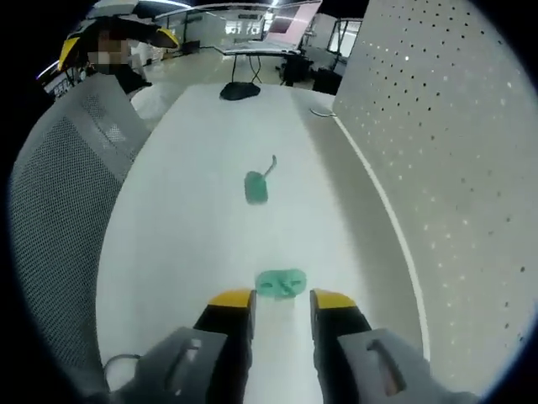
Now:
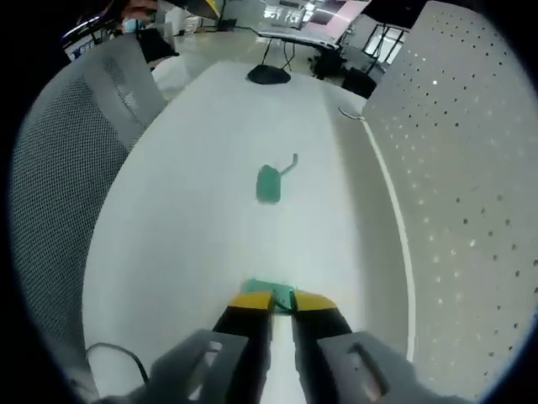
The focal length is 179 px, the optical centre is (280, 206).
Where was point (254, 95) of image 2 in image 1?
[229, 112]
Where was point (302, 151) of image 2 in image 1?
[280, 153]
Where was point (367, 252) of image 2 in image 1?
[359, 233]
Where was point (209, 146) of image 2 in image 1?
[196, 163]
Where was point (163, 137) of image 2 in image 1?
[152, 163]
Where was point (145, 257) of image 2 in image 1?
[153, 272]
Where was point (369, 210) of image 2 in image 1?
[353, 195]
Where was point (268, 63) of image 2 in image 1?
[237, 79]
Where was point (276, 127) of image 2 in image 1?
[253, 137]
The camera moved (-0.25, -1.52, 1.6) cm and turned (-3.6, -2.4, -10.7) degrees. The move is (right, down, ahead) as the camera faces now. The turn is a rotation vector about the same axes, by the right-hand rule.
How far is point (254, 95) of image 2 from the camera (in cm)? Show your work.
Same point in image 1: (229, 112)
Lens distortion: too large to triangulate
Depth ≈ 27.9 cm
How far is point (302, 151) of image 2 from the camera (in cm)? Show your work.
Same point in image 1: (280, 153)
Lens distortion: small
Corrected for the turn = (280, 153) rotated by (3.6, 2.4, 10.7) degrees = (299, 142)
Parallax in y = 142 - 151 = -9 px, too small to triangulate
Depth ≈ 23.0 cm
